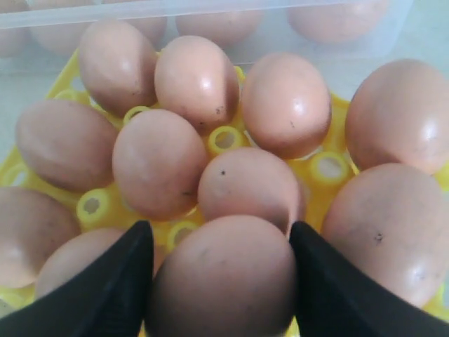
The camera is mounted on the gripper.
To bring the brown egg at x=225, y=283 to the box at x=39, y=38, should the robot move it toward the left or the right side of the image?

Left

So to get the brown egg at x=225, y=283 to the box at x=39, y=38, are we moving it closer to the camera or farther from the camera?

Farther

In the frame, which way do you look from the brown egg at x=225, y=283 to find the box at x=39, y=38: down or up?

Up

